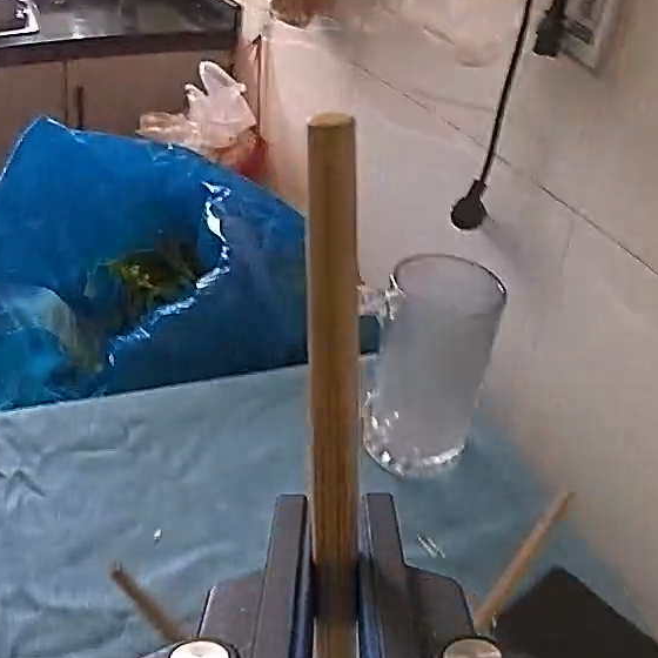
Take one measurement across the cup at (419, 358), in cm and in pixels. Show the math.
Physical size ≈ 16.9 cm
Opposite edges: (391, 471), (445, 255)
Apparent size = sqrt((445 - 391)^2 + (471 - 255)^2) = 223 px
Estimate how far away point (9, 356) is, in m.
0.693
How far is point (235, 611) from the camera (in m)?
0.093
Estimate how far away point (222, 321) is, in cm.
64.6
